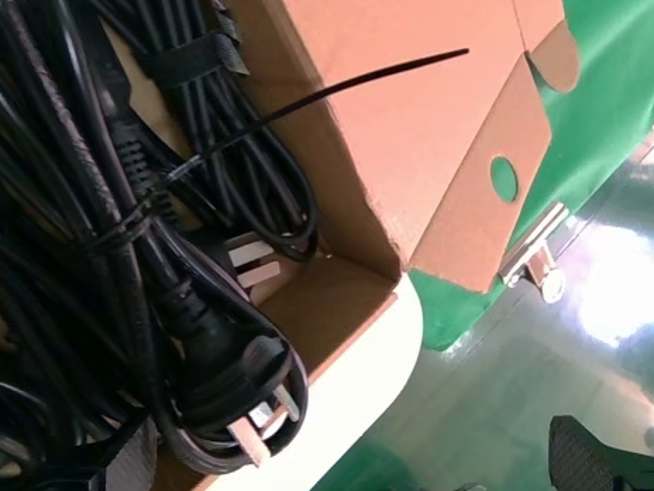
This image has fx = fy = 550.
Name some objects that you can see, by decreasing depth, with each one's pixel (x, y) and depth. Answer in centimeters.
metal clip: [532, 258]; 39.2 cm
black cable tie: [199, 58]; 18.6 cm
black cable tie: [198, 160]; 18.3 cm
black cable tie: [137, 222]; 15.8 cm

